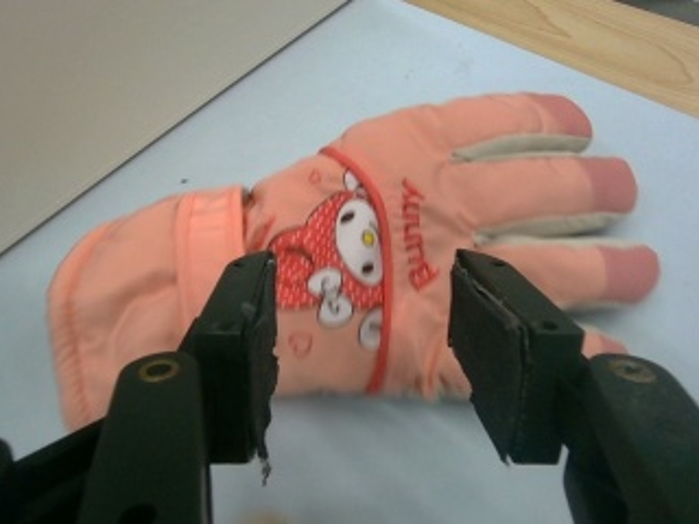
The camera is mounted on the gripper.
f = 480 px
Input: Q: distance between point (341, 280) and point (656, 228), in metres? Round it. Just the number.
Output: 0.14
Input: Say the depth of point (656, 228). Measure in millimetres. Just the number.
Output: 201
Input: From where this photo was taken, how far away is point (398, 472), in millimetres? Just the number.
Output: 160
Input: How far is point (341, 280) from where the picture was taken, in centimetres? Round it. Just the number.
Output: 15
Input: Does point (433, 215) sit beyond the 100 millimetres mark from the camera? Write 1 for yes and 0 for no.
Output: 1
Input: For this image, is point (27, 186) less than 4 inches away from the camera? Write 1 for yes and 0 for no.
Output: 0
